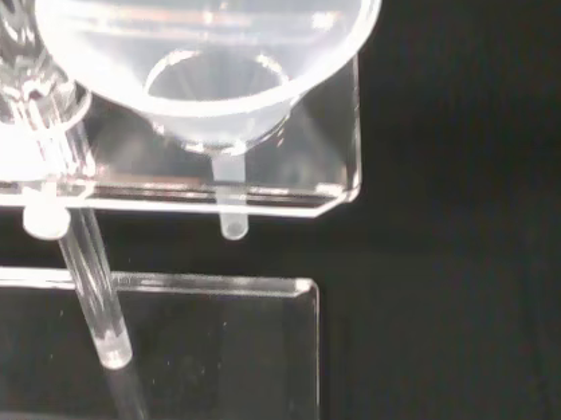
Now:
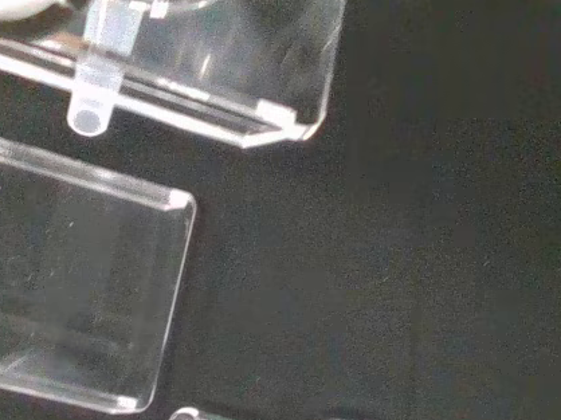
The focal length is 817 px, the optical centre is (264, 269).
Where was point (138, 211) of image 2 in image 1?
[274, 302]
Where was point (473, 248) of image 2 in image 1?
out of view
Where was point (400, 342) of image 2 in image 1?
[526, 375]
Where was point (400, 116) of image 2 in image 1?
[483, 186]
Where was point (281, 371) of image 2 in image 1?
[423, 416]
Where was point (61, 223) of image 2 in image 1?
[219, 327]
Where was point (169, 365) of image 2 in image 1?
out of view
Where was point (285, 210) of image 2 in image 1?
[398, 282]
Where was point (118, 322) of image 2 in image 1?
[279, 397]
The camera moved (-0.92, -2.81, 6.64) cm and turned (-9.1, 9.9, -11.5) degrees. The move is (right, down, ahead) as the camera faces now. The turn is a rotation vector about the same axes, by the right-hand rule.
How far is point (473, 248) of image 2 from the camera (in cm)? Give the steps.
In image 1: out of view, so can't triangulate
Depth ≈ 38.8 cm
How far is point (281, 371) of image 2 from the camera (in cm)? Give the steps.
In image 1: (423, 416)
Lens distortion: small
Corrected for the turn = (423, 416) rotated by (9.1, -9.9, 11.5) degrees = (261, 298)
Parallax in y = 298 − 371 = -73 px
Pixels from centre = 298 − 269 = 29 px
Depth = (focal length × move down − pixels from centre × move ahead) / parallax = (817 × (-2.81) − 29 × 6.64) / (-73) = (-2295.77 − 192.56) / (-73) = -2488.33 / (-73) = 34.1 cm
